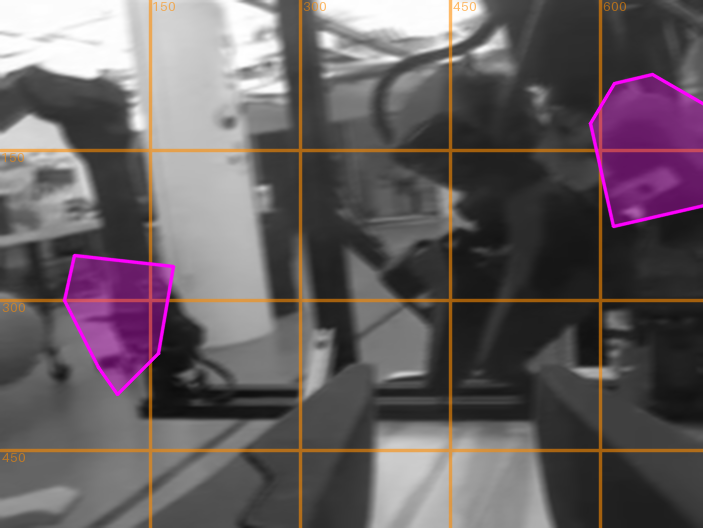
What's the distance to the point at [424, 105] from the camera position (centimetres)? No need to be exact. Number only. 32
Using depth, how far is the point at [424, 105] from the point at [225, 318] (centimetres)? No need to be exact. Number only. 447
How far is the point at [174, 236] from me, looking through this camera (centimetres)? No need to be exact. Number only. 456
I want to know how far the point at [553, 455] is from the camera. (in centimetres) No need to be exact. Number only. 9
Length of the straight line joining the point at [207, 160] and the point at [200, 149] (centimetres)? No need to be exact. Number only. 8
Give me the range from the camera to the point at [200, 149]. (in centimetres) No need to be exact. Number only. 451
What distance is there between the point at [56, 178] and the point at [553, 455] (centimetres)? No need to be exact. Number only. 514
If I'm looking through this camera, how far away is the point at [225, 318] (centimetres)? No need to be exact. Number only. 469
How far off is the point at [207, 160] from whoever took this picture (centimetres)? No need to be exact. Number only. 452
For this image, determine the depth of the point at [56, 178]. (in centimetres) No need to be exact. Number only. 481
